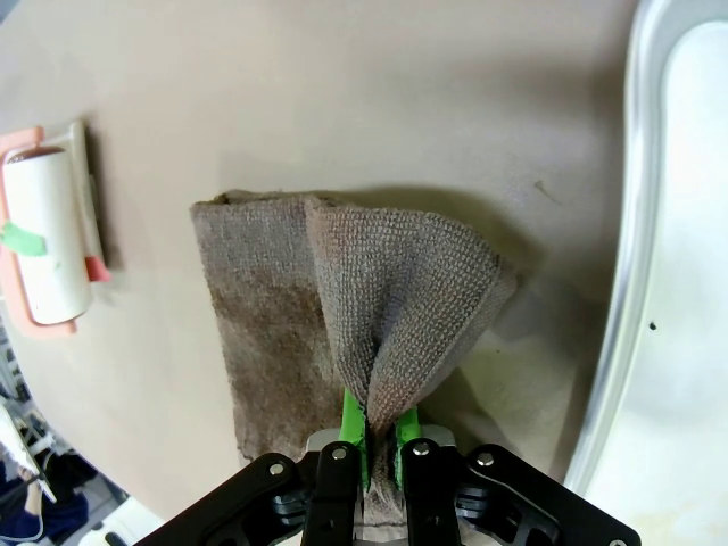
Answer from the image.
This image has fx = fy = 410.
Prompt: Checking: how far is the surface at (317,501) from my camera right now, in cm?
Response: 8.0

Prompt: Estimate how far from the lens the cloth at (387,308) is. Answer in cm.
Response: 12.2

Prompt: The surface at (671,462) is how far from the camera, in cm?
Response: 12.7

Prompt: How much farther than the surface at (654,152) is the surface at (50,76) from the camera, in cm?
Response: 13.9

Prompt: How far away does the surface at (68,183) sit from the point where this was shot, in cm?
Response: 20.1

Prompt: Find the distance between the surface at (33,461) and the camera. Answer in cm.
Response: 141.9

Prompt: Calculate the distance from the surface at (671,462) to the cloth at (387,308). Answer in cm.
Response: 14.0

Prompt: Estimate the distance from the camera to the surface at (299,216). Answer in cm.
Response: 15.1

